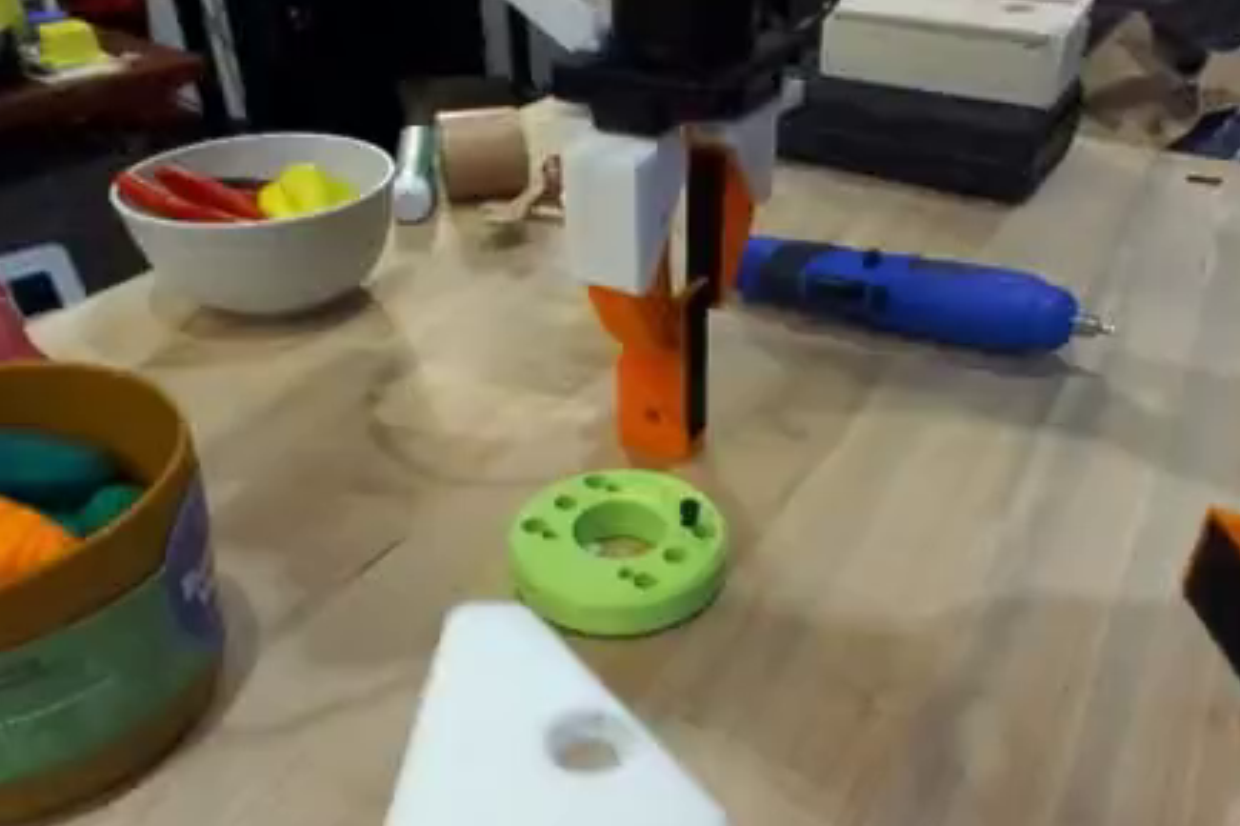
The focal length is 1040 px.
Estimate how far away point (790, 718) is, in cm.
37.0
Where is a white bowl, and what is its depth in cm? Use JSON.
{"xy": [272, 267], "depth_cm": 55.9}
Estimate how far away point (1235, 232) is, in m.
0.745
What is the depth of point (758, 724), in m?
0.368
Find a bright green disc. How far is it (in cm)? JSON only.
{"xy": [621, 533], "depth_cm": 44.4}
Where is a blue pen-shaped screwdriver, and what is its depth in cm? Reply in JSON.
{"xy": [950, 304], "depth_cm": 57.1}
